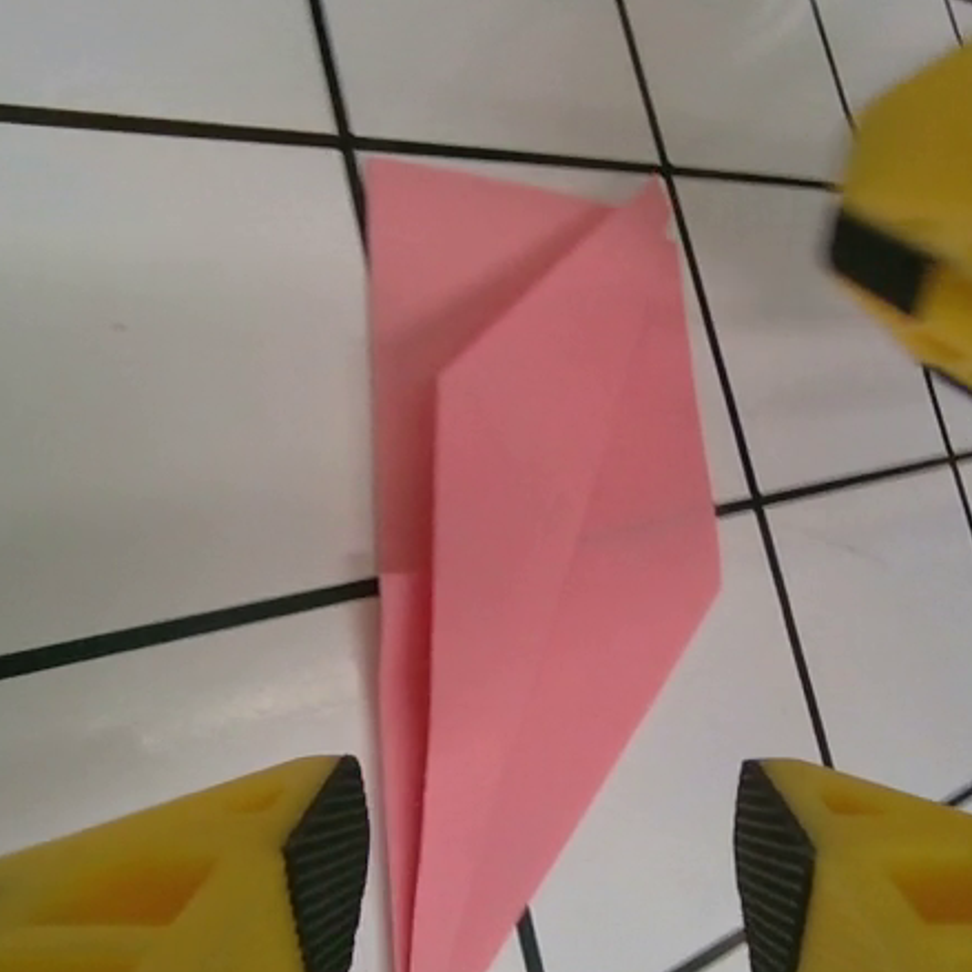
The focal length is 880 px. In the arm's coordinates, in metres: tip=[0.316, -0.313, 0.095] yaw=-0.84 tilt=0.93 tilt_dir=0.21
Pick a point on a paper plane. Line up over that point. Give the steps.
Paper plane: pixel (541, 605)
Going straight down, the gripper lands at: (293, 778)
Error right in the image ≈ 0.053 m
Error up in the image ≈ 0.037 m
Image right, in the arm's axes = (cos(yaw), sin(yaw)) = (cos(-0.84), sin(-0.84)) = (0.667, -0.745)
Image up, in the arm's axes = (-sin(yaw), cos(yaw)) = (0.745, 0.667)
Move = error right × image right + error up × image up = 0.053 × (0.667, -0.745) + 0.037 × (0.745, 0.667) = (0.063, -0.015) m
Goal = tip + move = (0.316, -0.313) + (0.063, -0.015) = (0.379, -0.328) m
Length of the move = √(0.063² + (-0.015)²) = 0.065 m
Lined up already (within 0.02 m)? 0.065 ≥ 0.02, so no
